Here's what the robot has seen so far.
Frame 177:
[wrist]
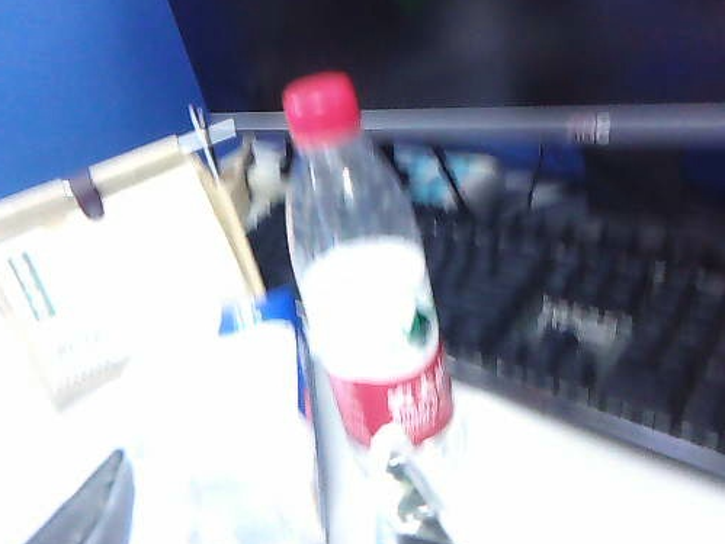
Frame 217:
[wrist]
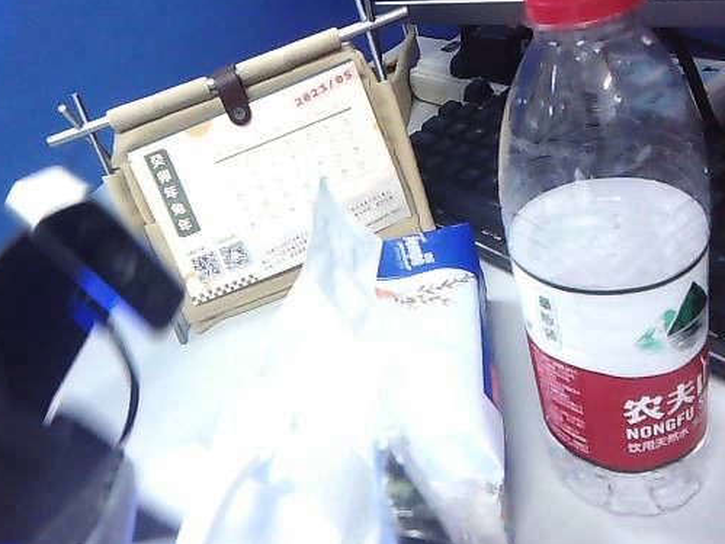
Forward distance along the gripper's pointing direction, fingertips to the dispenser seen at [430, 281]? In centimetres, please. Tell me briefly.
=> 21 cm from the fingertips.
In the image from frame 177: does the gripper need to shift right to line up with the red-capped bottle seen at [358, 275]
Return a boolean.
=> true
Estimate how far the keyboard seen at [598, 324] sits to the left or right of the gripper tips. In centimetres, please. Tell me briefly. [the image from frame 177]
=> For the keyboard seen at [598, 324]: 17 cm right.
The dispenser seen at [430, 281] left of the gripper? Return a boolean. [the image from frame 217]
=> false
